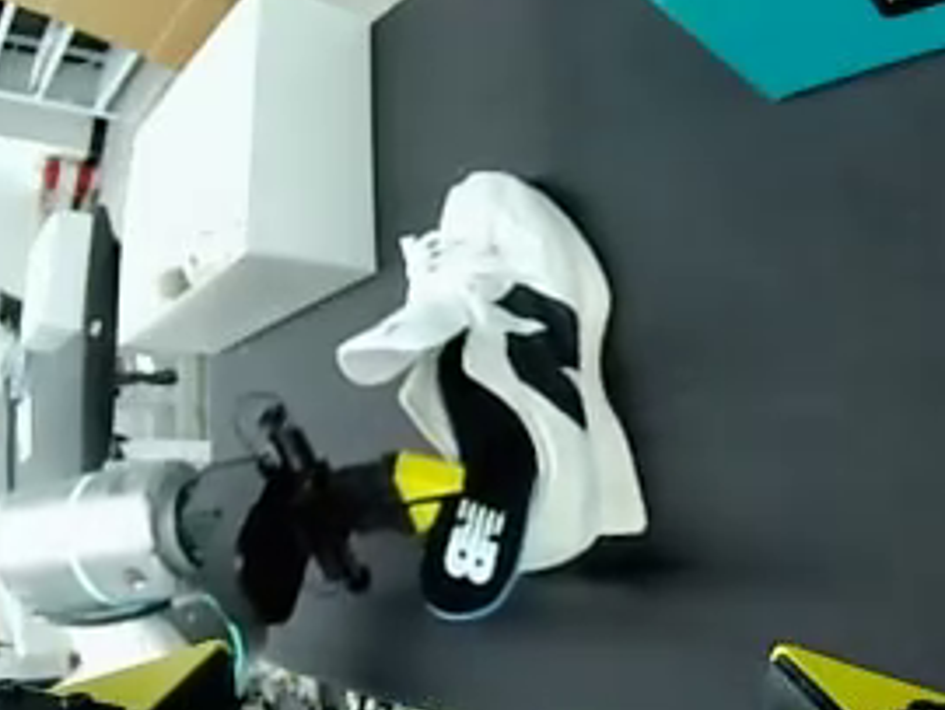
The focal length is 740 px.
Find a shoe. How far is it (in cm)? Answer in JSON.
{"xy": [495, 334], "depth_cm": 44.0}
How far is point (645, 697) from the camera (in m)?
0.46
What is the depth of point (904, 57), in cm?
34.8
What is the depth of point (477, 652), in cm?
57.0
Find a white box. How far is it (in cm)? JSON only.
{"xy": [246, 211], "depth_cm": 58.9}
